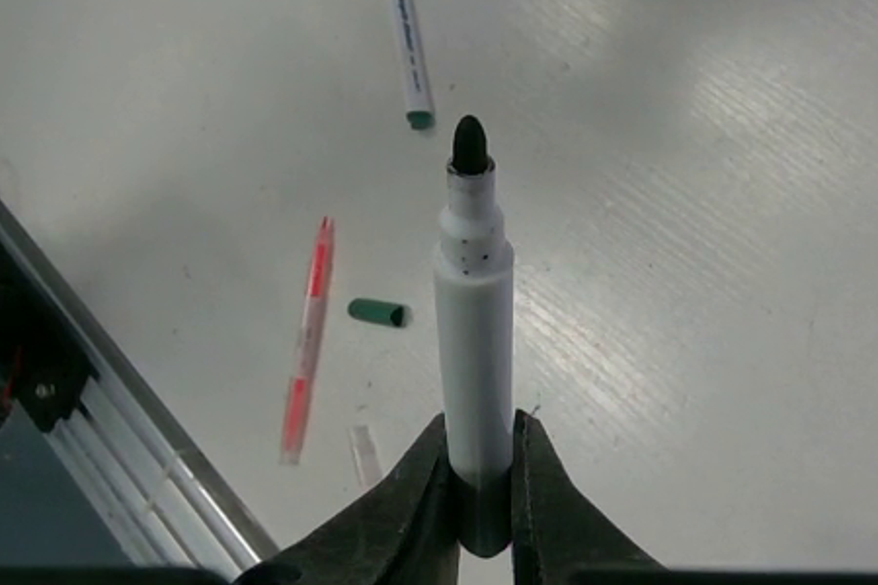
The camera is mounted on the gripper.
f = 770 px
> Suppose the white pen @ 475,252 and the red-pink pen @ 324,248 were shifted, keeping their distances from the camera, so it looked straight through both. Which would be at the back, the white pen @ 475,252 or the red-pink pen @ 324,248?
The red-pink pen.
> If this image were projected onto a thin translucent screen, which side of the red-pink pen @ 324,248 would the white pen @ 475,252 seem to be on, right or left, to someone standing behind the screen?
Left.
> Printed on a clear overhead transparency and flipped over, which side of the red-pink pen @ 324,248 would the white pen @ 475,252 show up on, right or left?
Left.
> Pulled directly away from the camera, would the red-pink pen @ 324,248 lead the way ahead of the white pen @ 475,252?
Yes.
